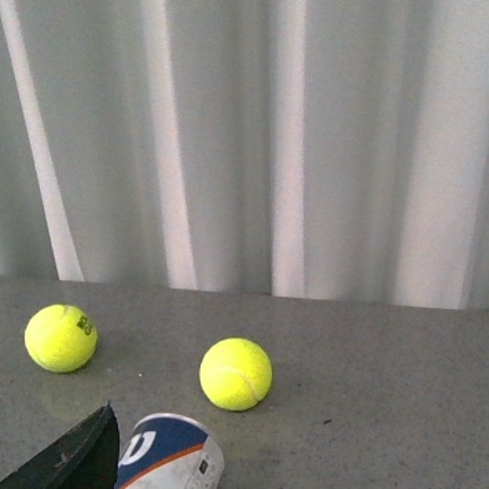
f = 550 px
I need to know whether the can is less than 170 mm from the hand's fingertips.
No
